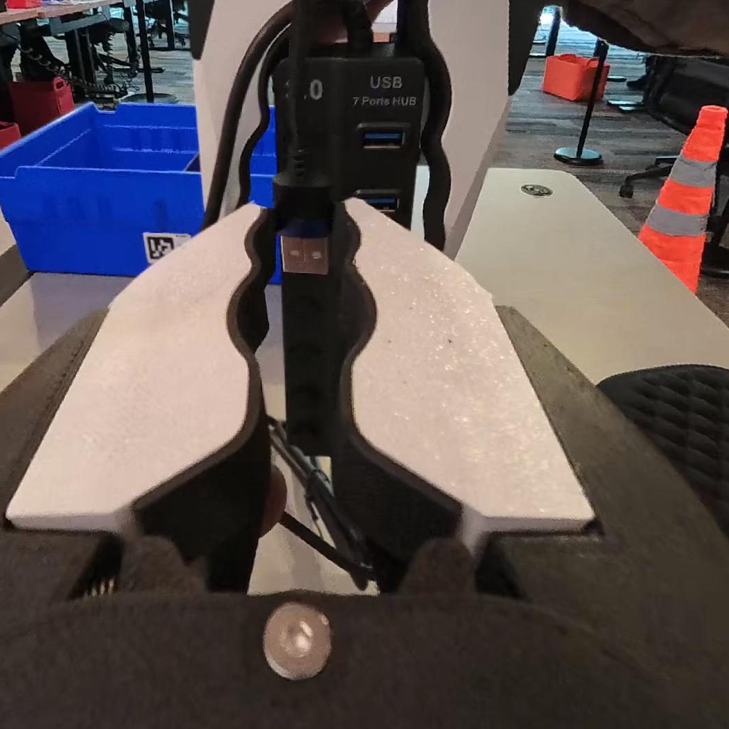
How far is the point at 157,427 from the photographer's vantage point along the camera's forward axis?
2.87 inches

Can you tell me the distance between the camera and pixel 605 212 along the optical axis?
62.6cm

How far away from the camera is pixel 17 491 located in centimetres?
6.5

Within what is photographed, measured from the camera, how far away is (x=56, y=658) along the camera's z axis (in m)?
0.051

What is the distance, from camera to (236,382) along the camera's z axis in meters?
0.080

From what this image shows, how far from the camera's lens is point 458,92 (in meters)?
0.160

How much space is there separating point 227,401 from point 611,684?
0.049 metres

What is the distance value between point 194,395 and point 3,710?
3.8 centimetres

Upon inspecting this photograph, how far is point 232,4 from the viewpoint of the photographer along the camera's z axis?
5.45 inches

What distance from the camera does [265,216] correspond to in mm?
113

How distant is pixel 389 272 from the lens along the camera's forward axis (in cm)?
10.1

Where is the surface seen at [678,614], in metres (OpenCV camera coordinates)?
(0.030, 0.023, 0.064)

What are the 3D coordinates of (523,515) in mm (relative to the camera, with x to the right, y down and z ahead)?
(17, 16, 70)

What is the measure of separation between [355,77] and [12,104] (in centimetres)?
363.5

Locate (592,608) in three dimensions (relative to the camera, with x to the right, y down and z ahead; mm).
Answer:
(22, 23, 63)
